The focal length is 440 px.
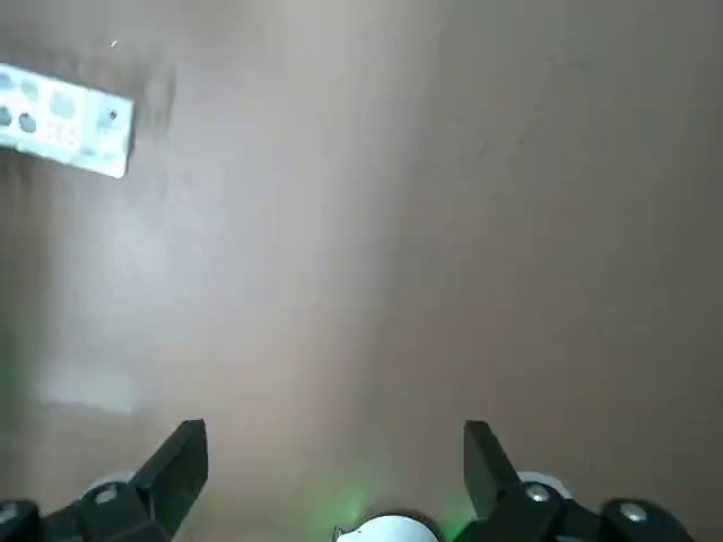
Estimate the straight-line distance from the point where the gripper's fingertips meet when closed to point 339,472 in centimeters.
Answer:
56.3

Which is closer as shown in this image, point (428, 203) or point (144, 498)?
point (144, 498)

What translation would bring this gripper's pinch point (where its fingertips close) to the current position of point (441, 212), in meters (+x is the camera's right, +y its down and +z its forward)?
(0.108, -0.131, 0.404)

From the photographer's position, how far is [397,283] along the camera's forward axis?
585 millimetres

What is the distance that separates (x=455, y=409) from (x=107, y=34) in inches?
26.39

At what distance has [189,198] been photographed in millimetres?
579

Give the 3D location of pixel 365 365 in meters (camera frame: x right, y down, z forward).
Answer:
(0.003, 0.130, 0.616)

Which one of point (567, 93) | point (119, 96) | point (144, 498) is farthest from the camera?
point (119, 96)

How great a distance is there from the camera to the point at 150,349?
0.635m

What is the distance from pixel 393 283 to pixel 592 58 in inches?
14.09

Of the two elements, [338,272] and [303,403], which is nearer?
[338,272]

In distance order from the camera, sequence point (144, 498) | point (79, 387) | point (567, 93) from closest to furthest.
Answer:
point (144, 498)
point (567, 93)
point (79, 387)

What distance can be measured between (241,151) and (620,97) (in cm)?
46.6

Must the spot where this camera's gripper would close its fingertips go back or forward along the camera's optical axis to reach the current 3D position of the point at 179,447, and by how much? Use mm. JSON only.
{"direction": "back", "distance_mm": 35}

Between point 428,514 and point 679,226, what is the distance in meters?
0.535

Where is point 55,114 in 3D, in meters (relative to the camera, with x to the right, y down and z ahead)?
(-0.348, -0.180, 0.492)

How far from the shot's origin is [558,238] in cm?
55.6

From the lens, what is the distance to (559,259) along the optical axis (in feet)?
1.844

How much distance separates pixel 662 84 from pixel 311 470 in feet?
2.273

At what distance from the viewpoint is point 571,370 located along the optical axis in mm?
596

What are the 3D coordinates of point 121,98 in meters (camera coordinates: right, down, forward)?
(-0.308, -0.222, 0.553)

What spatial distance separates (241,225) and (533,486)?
0.536m

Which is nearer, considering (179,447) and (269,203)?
(179,447)

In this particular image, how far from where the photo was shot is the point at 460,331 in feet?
1.950

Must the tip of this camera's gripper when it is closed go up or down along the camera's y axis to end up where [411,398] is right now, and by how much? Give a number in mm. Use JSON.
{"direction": "down", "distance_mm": 124}

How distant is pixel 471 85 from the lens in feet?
1.712

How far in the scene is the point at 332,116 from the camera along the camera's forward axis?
1.778 ft
